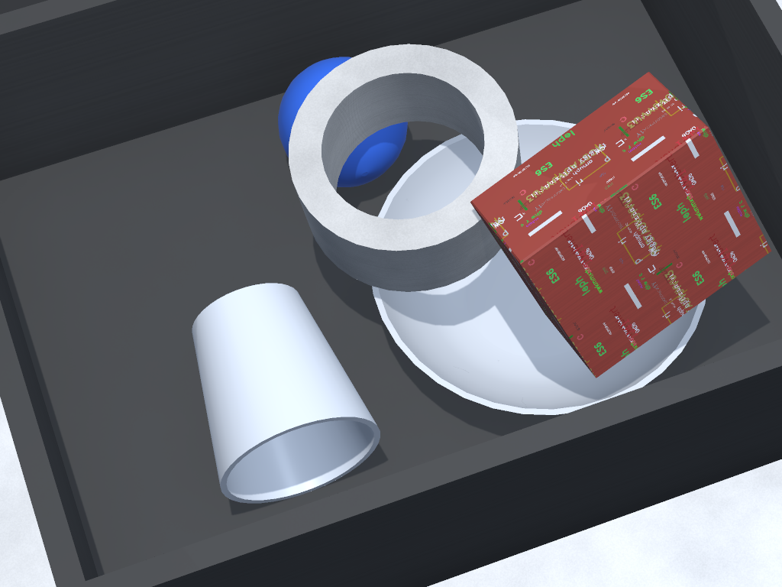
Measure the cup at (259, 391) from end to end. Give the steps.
True size ~ 10.4 cm
Endpoints: (208, 305), (317, 489)
Size in the image = sqrt((317 - 208)**2 + (489 - 305)**2) = 214 px
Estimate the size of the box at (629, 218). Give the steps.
True size ~ 10.2 cm
Endpoints: (530, 291), (721, 153)
Size in the image = sqrt((721 - 530)**2 + (291 - 153)**2) = 236 px
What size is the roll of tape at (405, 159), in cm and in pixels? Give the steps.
True size ~ 11.6 cm
Endpoints: (380, 48), (435, 288)
Size in the image = sqrt((435 - 380)**2 + (288 - 48)**2) = 246 px
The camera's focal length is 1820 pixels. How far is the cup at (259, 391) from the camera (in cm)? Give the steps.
Distance from the camera = focal length * true size / size in the image = 1820 * 10.4 / 214 = 88.4 cm
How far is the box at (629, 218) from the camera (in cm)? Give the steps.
Distance from the camera = focal length * true size / size in the image = 1820 * 10.2 / 236 = 78.7 cm
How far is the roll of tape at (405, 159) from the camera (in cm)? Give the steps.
Distance from the camera = focal length * true size / size in the image = 1820 * 11.6 / 246 = 85.8 cm
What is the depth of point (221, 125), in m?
0.977
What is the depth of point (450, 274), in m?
0.852
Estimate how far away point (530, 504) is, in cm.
80.9
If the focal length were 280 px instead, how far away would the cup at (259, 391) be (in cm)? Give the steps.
Distance from the camera = focal length * true size / size in the image = 280 * 10.4 / 214 = 13.6 cm
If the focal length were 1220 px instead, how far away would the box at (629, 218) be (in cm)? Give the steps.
Distance from the camera = focal length * true size / size in the image = 1220 * 10.2 / 236 = 52.7 cm
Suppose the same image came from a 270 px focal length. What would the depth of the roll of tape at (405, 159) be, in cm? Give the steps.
Distance from the camera = focal length * true size / size in the image = 270 * 11.6 / 246 = 12.7 cm
